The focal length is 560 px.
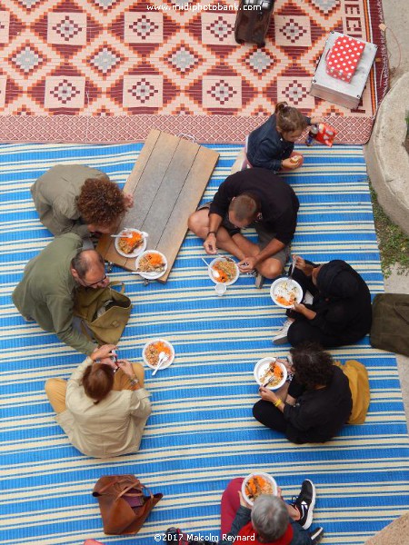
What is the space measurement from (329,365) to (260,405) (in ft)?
2.60

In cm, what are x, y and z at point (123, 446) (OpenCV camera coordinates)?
(-67, 144, 462)

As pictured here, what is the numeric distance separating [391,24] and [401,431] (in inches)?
174

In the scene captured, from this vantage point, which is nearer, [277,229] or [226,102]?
[277,229]

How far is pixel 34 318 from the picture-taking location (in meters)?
4.87

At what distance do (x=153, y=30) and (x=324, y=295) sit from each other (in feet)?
11.5

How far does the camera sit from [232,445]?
490 centimetres

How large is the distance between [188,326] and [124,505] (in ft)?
5.34

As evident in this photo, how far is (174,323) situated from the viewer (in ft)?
17.0

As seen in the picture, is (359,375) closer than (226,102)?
Yes

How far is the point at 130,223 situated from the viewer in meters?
5.33

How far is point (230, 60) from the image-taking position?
241 inches

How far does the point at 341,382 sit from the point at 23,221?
10.8 ft

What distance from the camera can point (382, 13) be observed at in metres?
6.33

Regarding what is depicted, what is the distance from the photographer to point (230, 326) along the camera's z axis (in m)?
5.22

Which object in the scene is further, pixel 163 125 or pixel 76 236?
pixel 163 125

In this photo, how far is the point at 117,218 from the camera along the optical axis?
15.6 feet

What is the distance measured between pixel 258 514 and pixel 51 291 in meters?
2.30

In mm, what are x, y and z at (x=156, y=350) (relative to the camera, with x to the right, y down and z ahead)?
(-433, 705, 5062)

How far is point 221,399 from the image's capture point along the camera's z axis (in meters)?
5.02

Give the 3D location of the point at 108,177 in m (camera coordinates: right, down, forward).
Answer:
(-0.91, -0.90, 5.27)
